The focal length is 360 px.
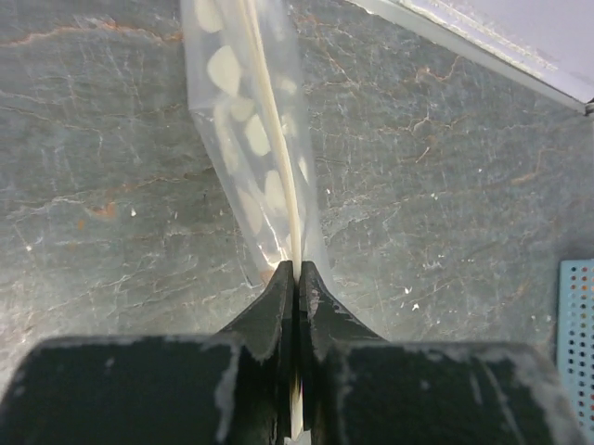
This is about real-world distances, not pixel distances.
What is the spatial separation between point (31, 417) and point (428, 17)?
0.56m

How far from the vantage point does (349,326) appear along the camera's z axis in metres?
0.08

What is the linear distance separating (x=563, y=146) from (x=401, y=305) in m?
0.48

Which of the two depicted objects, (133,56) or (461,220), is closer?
(133,56)

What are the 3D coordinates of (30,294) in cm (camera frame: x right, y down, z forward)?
(-19.2, 5.1, 25.2)

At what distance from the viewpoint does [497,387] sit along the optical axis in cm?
3.1

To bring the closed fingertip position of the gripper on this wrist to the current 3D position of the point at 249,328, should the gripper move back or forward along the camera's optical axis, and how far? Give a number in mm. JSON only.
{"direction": "back", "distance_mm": 66}

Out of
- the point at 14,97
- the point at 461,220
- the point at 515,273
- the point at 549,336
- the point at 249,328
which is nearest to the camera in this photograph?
the point at 249,328

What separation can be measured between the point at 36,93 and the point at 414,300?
16.52 inches

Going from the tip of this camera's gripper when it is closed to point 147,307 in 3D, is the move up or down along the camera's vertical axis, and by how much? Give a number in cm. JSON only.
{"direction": "down", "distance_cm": 5.0}

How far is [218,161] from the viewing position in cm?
31.4

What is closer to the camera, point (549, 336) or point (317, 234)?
point (317, 234)

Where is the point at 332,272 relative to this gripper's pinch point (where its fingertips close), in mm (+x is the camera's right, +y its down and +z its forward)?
(34, 33, 232)

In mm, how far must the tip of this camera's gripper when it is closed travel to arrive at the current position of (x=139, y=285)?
191

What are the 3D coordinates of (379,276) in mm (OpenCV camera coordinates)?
(87, 62, 412)

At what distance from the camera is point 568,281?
597 millimetres

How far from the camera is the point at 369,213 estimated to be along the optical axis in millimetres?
411

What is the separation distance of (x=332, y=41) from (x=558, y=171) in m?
0.49

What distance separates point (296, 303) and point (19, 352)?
0.25 m

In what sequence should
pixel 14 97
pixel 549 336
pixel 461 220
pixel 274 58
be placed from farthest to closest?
pixel 549 336 → pixel 461 220 → pixel 274 58 → pixel 14 97

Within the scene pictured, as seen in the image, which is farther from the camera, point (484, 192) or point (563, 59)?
point (563, 59)

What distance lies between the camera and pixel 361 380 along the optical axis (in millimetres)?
31

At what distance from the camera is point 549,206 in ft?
2.01

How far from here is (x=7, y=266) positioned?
0.25 m

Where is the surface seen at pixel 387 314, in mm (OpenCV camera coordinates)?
(97, 107, 416)

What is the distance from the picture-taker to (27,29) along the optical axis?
0.26 meters

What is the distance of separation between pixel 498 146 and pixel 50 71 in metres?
0.56
